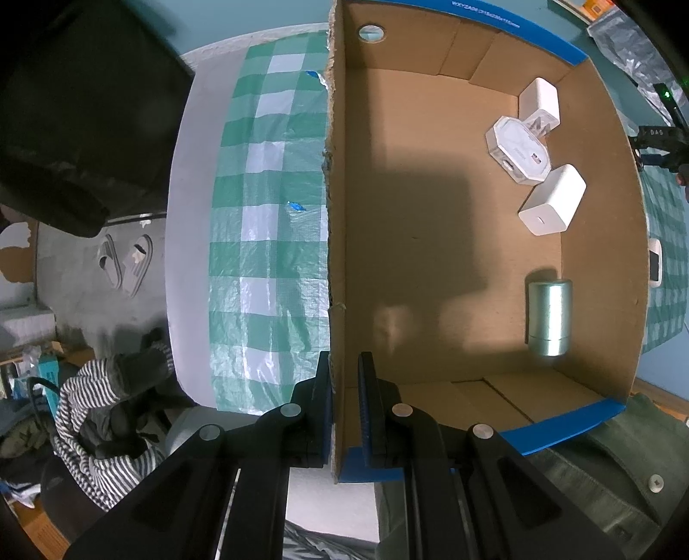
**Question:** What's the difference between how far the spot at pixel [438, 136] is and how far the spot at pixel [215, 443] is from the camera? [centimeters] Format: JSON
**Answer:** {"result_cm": 13.2}

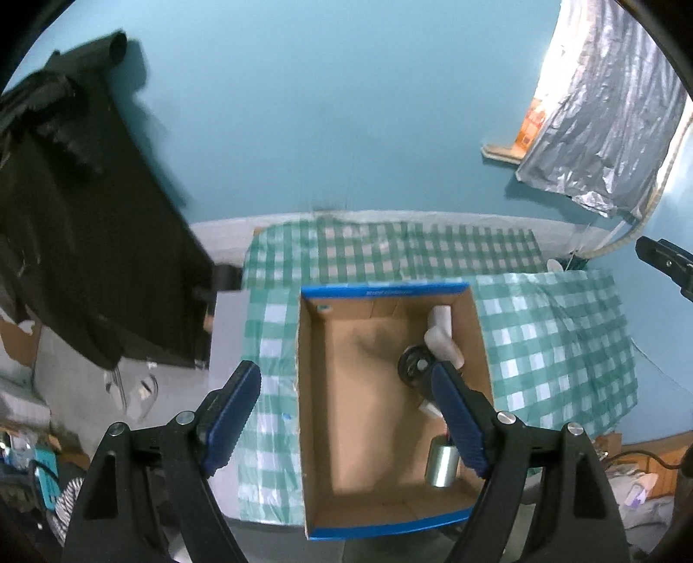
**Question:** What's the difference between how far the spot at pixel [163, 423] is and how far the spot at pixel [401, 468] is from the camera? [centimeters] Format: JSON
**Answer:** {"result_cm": 60.9}

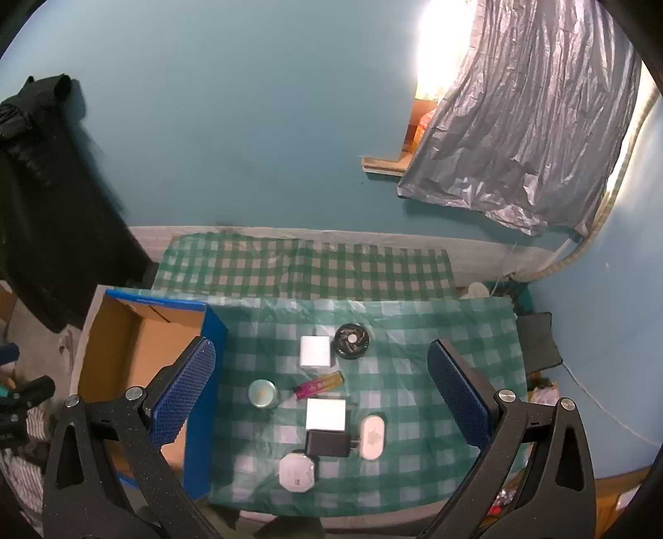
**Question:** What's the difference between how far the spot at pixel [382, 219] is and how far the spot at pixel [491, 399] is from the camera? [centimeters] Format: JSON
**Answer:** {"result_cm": 80.9}

